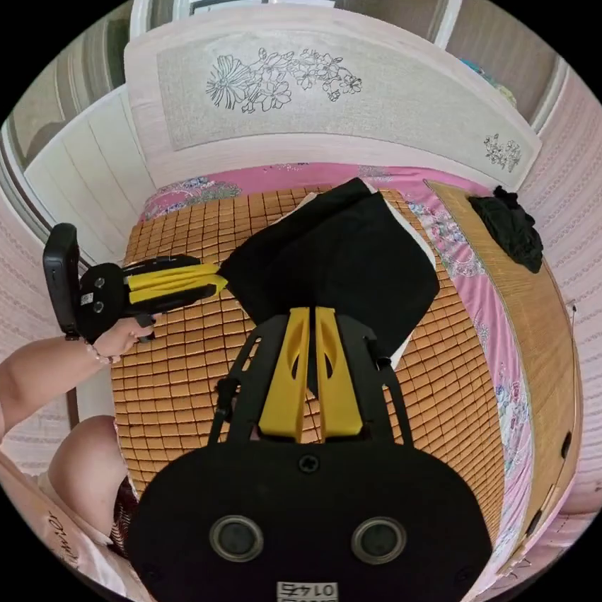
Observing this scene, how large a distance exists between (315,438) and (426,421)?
0.23 m

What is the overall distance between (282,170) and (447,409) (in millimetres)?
737

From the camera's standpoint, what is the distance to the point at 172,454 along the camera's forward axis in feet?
0.88

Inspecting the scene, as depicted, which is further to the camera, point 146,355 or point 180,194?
point 180,194

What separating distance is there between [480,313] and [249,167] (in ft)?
2.51

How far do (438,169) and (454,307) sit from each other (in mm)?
573

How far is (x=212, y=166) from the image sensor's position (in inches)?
18.04

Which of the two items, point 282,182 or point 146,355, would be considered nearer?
point 146,355

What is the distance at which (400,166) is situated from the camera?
1.808ft

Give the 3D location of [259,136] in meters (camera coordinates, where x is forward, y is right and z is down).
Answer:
(0.419, -0.116, -0.436)

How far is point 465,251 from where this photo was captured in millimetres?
497

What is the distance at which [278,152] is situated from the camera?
1.531 feet

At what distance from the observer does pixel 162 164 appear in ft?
1.34

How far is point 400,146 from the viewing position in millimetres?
481

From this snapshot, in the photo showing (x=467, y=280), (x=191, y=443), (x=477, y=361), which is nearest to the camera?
(x=191, y=443)

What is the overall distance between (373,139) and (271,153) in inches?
12.27

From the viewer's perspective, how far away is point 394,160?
0.53 m

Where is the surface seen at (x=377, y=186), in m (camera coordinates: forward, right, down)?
(0.578, 0.253, -0.391)

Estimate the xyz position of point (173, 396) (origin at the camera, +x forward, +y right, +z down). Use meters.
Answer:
(0.321, -0.256, 0.185)

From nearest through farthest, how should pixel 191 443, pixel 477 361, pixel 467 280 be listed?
pixel 191 443, pixel 477 361, pixel 467 280

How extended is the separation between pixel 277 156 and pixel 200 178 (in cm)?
23.1

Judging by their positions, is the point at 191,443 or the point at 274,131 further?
the point at 274,131

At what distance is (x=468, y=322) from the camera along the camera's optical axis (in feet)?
1.28
